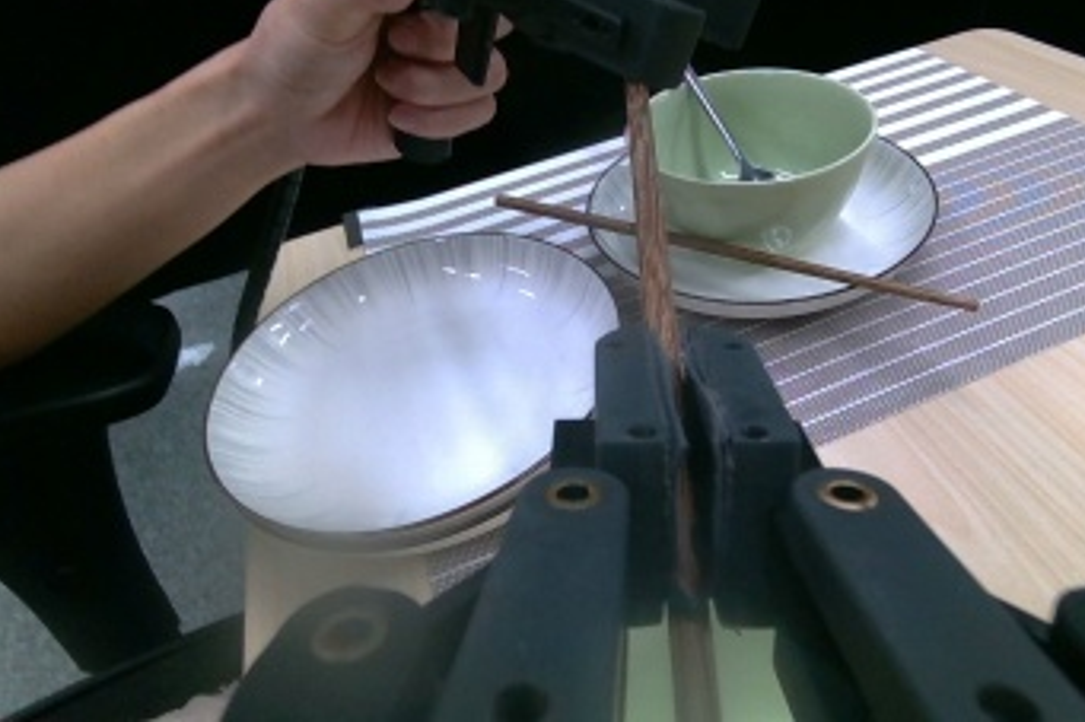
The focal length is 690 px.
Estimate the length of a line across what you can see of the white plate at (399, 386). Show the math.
Real span ≈ 17.6 cm
Edges: (223, 488), (610, 295)
Span in pixels = √((610 - 223)² + (488 - 295)²) = 432 px
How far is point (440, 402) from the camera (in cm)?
31.9
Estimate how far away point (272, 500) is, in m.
0.267
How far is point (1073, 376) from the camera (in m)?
0.292
